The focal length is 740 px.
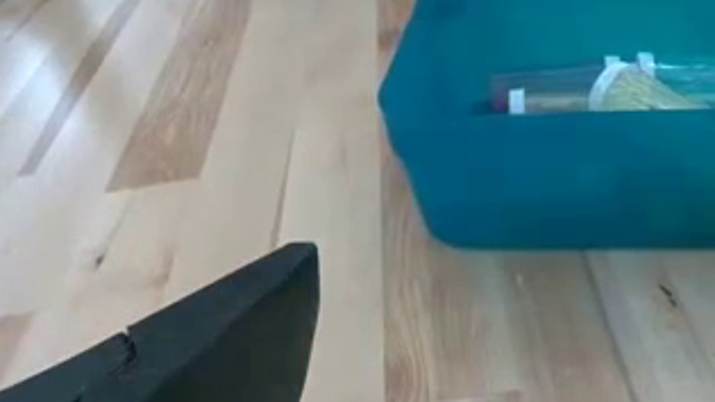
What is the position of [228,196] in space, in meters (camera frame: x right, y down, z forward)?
(-0.058, -0.003, 0.355)

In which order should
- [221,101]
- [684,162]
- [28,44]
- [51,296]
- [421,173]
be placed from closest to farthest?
[684,162], [421,173], [51,296], [221,101], [28,44]

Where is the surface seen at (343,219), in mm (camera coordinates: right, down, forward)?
(-5, 7, 324)

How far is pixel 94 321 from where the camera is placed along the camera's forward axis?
1.013ft

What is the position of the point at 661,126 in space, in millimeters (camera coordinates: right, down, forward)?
(99, -24, 226)

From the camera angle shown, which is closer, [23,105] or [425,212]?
[425,212]

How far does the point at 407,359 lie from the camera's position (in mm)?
260

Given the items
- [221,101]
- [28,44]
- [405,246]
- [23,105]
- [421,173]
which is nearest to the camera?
[421,173]

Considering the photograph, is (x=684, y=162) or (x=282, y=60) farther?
(x=282, y=60)

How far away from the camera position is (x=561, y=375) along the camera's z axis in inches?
9.42

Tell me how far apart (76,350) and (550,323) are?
0.177m

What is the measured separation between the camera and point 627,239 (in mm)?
269

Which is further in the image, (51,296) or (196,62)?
(196,62)

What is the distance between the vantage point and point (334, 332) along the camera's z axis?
0.276 meters

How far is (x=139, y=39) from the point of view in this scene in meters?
0.512

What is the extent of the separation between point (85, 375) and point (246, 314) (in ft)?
0.059

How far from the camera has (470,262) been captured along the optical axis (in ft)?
0.944

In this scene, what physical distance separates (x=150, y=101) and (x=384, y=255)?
20.5 centimetres

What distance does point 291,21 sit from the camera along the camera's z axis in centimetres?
49.2

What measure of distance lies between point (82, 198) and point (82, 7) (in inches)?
9.98

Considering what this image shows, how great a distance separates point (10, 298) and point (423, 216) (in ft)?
0.573

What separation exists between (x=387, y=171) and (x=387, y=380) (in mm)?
115

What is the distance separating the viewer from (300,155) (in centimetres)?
36.7
